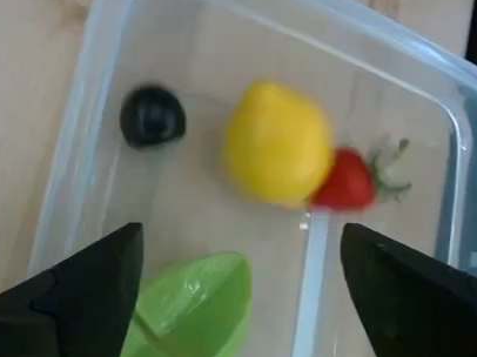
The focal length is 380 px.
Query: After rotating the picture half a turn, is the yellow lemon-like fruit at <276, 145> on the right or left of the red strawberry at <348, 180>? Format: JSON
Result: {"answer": "right"}
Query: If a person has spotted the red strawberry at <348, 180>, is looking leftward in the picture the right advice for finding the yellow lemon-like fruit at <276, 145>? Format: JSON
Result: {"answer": "yes"}
